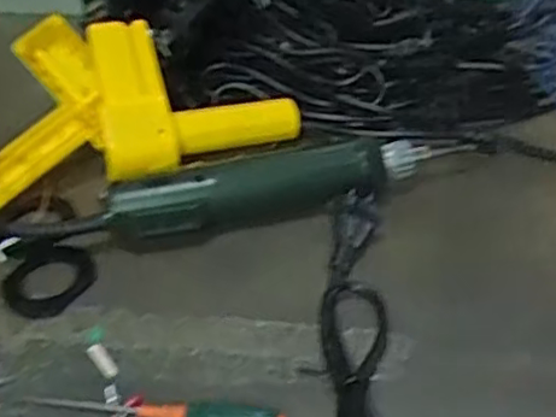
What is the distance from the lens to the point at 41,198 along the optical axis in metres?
0.505

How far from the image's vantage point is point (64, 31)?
0.538m

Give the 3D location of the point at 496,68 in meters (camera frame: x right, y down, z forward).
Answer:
(0.184, -0.118, 0.597)

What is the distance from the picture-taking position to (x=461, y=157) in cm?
50.8

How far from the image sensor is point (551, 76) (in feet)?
1.946

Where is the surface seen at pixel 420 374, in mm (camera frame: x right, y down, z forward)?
(77, 89, 382)

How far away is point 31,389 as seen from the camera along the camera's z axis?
0.387 m

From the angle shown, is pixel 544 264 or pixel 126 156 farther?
pixel 126 156

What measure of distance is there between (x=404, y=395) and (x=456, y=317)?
62 mm

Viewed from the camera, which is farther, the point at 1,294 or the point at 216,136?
the point at 216,136

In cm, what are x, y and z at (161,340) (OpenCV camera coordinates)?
(-6.8, 7.7, 40.9)

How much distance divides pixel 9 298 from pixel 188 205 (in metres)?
0.127

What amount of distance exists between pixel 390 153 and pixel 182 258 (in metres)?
0.158

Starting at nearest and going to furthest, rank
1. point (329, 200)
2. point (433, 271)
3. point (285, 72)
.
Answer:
point (433, 271)
point (329, 200)
point (285, 72)

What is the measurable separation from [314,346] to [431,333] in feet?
0.220

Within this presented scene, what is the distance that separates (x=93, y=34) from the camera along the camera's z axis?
504 millimetres

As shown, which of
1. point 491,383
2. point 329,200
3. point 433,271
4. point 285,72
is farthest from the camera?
point 285,72

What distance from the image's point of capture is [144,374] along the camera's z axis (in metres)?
0.391

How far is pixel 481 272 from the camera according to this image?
428mm

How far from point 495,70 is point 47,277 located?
1.295 feet

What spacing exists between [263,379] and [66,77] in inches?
11.64

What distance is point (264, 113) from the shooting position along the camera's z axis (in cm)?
52.9

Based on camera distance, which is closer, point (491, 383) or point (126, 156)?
point (491, 383)
